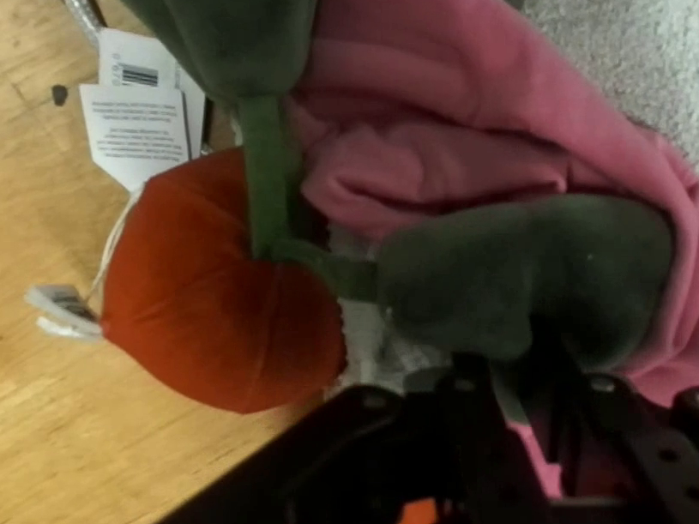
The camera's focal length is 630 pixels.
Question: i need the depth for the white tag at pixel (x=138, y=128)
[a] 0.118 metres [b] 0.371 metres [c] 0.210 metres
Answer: c

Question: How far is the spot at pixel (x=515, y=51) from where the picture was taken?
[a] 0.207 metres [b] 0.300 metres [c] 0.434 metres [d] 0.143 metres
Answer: d

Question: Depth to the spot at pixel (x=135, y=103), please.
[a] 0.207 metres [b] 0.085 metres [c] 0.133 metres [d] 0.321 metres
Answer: a

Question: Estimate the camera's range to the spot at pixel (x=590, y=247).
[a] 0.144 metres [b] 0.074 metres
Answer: a

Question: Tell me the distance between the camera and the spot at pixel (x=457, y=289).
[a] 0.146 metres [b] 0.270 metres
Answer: a

